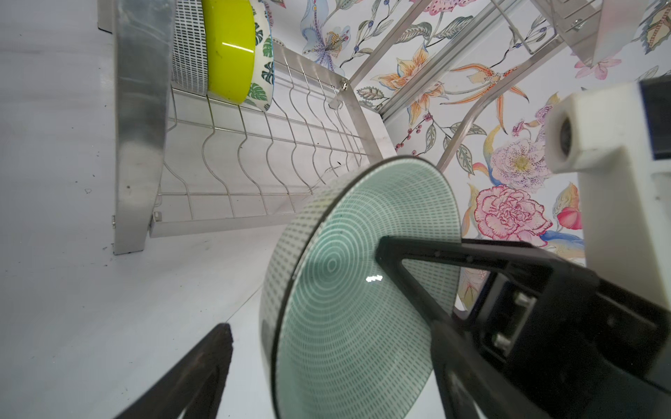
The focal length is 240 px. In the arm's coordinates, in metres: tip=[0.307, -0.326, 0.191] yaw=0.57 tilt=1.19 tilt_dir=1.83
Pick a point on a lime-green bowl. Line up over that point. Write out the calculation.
Lime-green bowl: at (227, 15)
Where the gripper would land: (204, 365)
Offset right in the picture ≈ -0.092 m, ignoring height (the point only appears right of the landing spot because of the viewpoint)
Offset up in the picture ≈ 0.270 m
Picture right, in the arm's axes = (cos(yaw), sin(yaw)) = (cos(0.57), sin(0.57)) = (0.842, 0.540)
Picture up, in the arm's axes = (-sin(yaw), cos(yaw)) = (-0.540, 0.842)
Move = offset right × picture right + offset up × picture up = -0.092 × (0.842, 0.540) + 0.270 × (-0.540, 0.842) = (-0.223, 0.178) m
Target = tip + move = (0.307, -0.326) + (-0.223, 0.178) = (0.084, -0.148) m
Distance to move = √((-0.223)² + 0.178²) = 0.285 m
Lined up already (within 0.02 m)? 0.285 ≥ 0.02, so no
